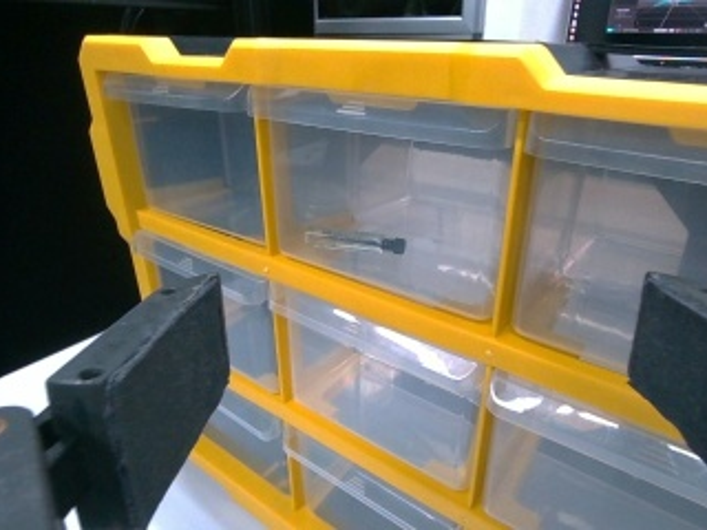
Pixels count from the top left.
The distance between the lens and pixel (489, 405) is 7.4 in.
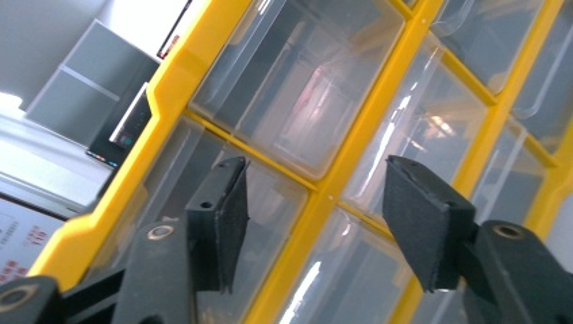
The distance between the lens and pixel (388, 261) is 7.7 in.
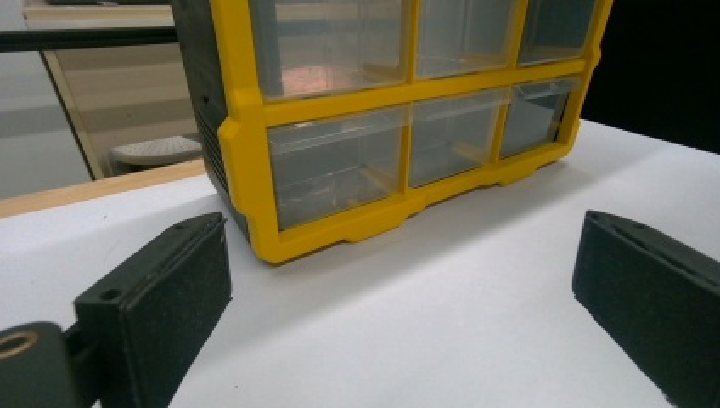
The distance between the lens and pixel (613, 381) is 7.9 in.
